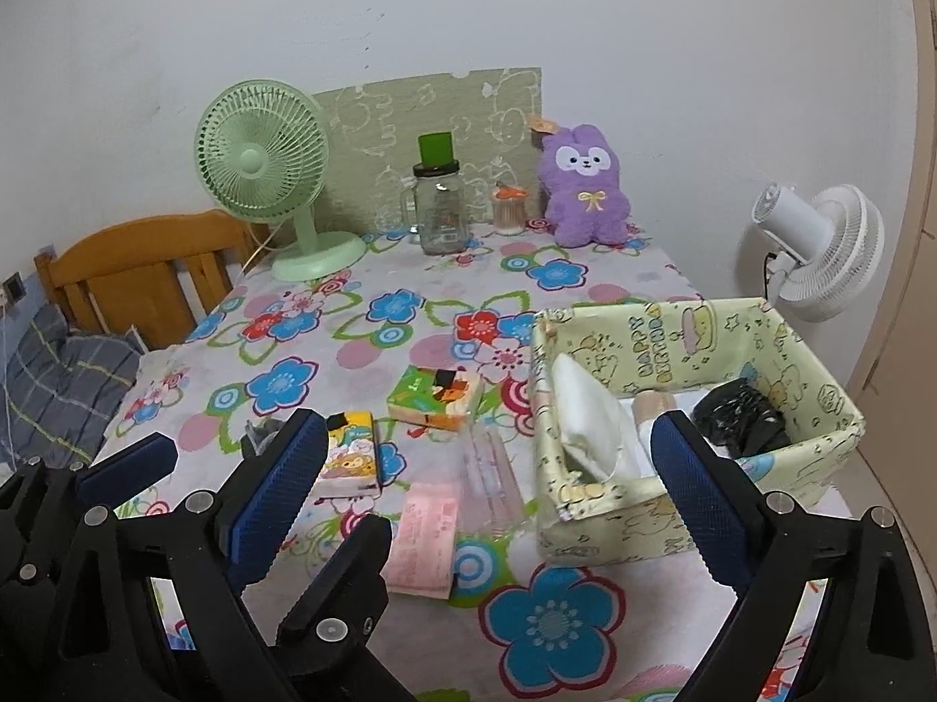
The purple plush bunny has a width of 137 mm.
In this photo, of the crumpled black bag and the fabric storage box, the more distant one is the crumpled black bag.
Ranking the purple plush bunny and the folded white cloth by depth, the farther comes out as the purple plush bunny.
